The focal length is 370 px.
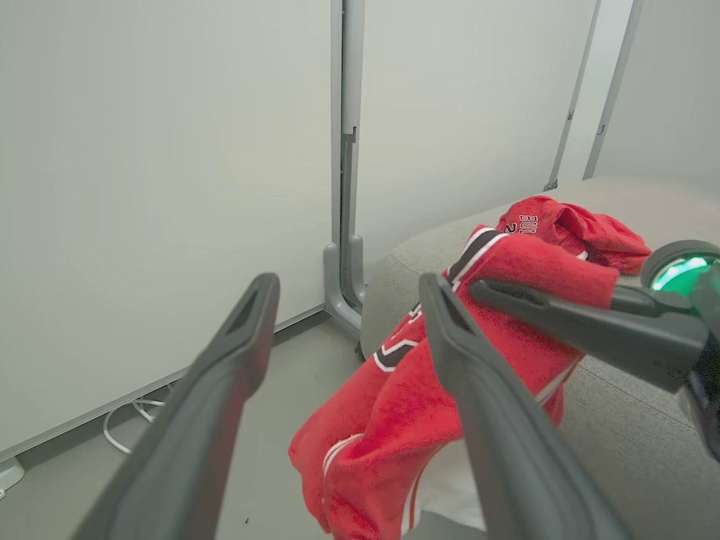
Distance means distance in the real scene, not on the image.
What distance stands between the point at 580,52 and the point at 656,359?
1.48 metres

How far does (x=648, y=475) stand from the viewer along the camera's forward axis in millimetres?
346

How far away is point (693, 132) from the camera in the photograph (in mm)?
1089

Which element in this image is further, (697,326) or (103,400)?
(103,400)

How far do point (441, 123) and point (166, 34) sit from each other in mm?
655

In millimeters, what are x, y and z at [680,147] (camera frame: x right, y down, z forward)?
(1033, -395, 1127)

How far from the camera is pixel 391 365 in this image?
16.5 centimetres

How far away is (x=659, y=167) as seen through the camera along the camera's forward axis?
3.923 feet

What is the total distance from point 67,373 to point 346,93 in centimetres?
71.4

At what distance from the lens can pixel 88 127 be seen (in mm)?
484

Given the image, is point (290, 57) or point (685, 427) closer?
point (685, 427)

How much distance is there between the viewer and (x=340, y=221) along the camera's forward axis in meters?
0.86

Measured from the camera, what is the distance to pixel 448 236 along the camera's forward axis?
2.118ft

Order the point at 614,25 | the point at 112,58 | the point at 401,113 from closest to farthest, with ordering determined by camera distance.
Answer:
the point at 112,58
the point at 401,113
the point at 614,25

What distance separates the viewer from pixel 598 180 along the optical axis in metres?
0.99

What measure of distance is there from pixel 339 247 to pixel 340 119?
0.30 metres

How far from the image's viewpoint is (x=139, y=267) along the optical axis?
1.987ft

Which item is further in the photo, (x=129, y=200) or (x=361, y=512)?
(x=129, y=200)

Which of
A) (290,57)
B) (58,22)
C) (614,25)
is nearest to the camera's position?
(58,22)

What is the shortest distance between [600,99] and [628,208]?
0.72 metres

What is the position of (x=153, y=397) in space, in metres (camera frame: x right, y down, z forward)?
(-0.425, 0.263, 0.754)

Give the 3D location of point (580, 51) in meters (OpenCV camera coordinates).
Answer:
(0.753, -0.748, 1.196)

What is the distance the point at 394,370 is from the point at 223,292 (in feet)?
2.10
